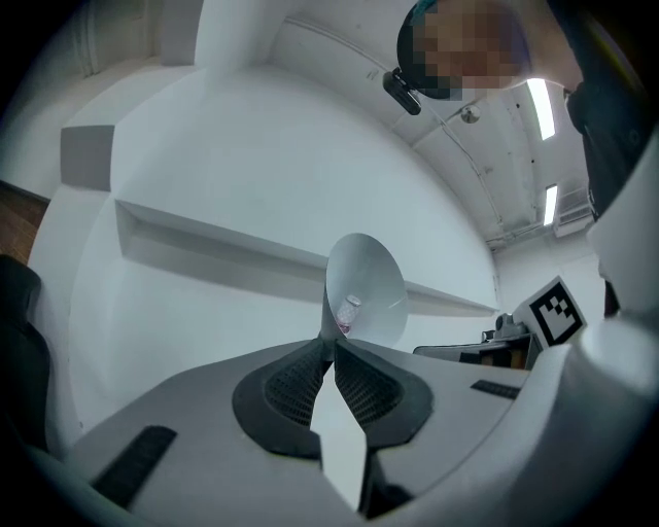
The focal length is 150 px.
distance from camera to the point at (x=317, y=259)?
Its depth is about 58.4 centimetres.
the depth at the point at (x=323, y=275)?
The point at (x=323, y=275) sits about 70.3 centimetres away.
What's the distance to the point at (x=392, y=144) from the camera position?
116.5 centimetres, roughly.
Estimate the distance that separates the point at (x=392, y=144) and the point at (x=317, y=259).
Roughly 137.0 centimetres.
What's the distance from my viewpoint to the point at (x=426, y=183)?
About 130.2 centimetres.
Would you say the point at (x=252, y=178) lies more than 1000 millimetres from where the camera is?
no
